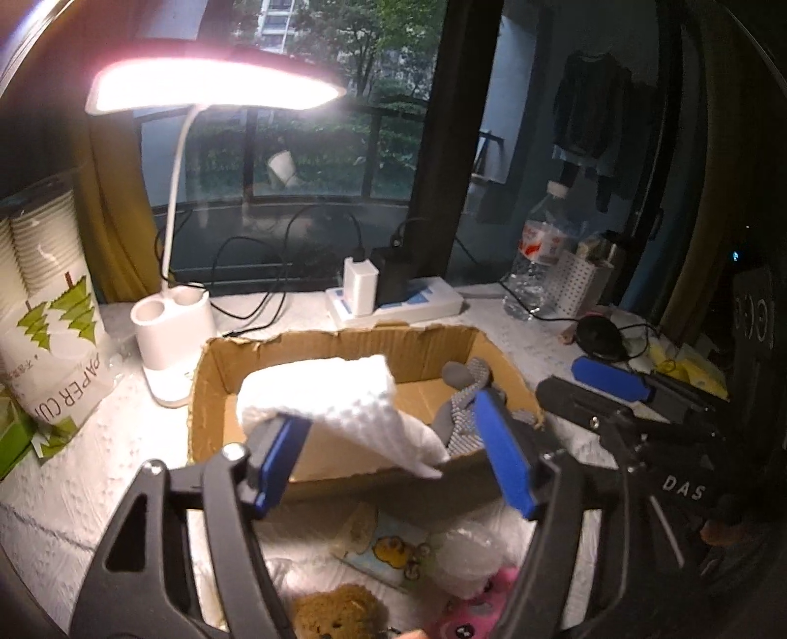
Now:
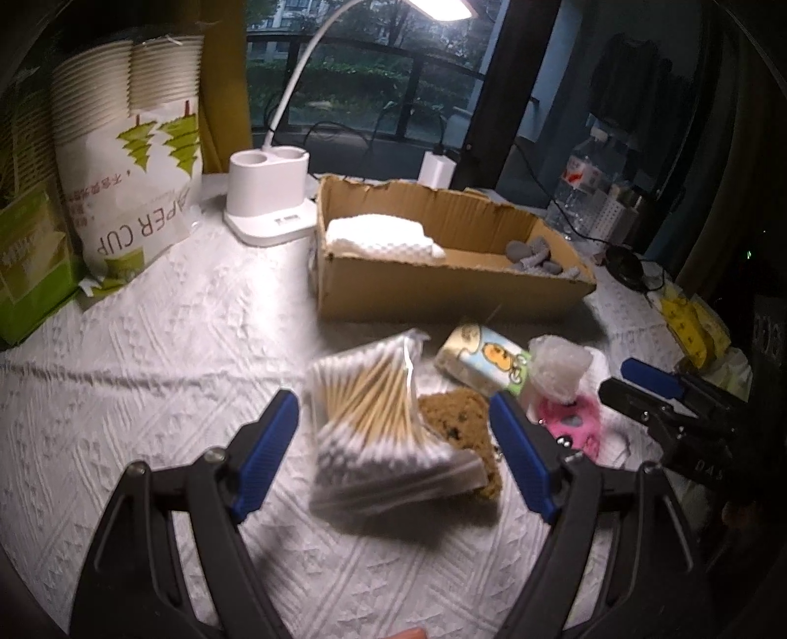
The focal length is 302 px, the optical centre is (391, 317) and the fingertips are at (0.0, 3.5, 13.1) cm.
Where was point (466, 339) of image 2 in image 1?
[355, 537]
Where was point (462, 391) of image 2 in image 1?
[347, 589]
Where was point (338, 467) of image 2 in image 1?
out of view
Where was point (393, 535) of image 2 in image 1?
out of view
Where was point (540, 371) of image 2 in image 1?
[439, 573]
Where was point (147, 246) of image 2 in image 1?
[74, 413]
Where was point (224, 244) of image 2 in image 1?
[142, 403]
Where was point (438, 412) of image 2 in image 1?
[313, 618]
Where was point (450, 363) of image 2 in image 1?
[340, 557]
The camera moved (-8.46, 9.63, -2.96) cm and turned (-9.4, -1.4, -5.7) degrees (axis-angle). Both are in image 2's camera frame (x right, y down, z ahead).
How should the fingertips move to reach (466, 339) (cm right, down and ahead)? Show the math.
Same point in image 1: (355, 537)
Lens distortion: too large to triangulate
Depth ≈ 20.8 cm
Right of the camera ≈ 5.3 cm
Down from the camera ≈ 1.6 cm
From the fingertips = (right, down, depth) − fingertips = (5.3, 1.6, 20.8) − (0.0, 3.5, 13.1) = (5.3, -1.9, 7.7) cm
Between the fingers? no
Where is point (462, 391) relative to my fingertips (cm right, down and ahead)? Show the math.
Same point in image 1: (347, 589)
Lens distortion: too large to triangulate
Depth ≈ 18.4 cm
Right of the camera ≈ 4.5 cm
Down from the camera ≈ 4.7 cm
From the fingertips = (right, down, depth) − fingertips = (4.5, 4.7, 18.4) − (0.0, 3.5, 13.1) = (4.5, 1.2, 5.3) cm
Between the fingers? no
